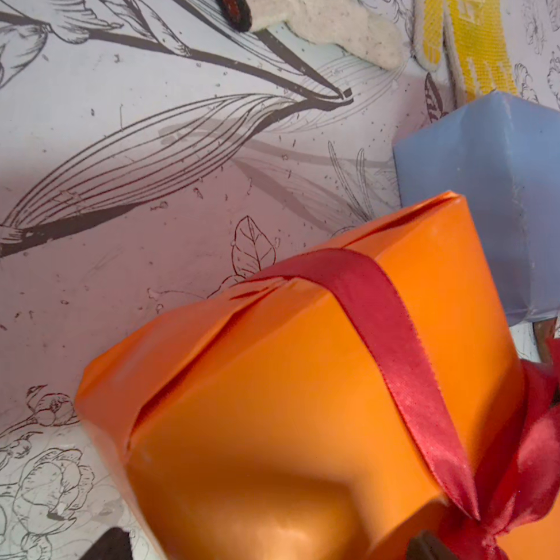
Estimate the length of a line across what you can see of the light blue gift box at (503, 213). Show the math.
True size ≈ 13.0 cm
Opposite edges: (481, 97), (525, 320)
Size in pixels = √((525 - 481)² + (320 - 97)²) = 227 px
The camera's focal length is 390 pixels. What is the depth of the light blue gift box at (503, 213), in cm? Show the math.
Depth = focal length · true size / size in pixels = 390 · 13.0 / 227 = 22.3 cm
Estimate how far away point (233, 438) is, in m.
0.085
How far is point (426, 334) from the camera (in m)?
0.121
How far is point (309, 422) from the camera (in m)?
0.095
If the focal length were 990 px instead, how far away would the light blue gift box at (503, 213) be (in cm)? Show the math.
Depth = focal length · true size / size in pixels = 990 · 13.0 / 227 = 56.7 cm
